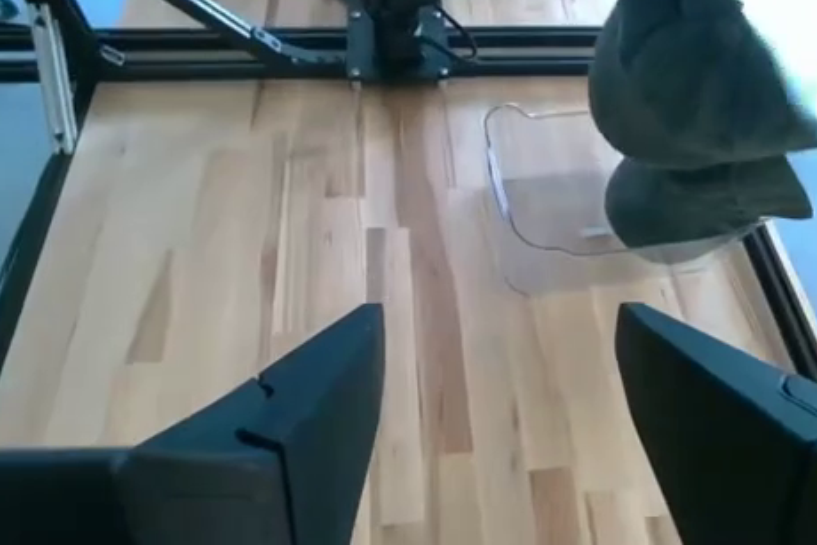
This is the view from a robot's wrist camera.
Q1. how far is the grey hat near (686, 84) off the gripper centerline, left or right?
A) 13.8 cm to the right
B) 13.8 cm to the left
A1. A) 13.8 cm to the right

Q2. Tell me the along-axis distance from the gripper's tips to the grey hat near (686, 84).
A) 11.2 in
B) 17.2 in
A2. A) 11.2 in

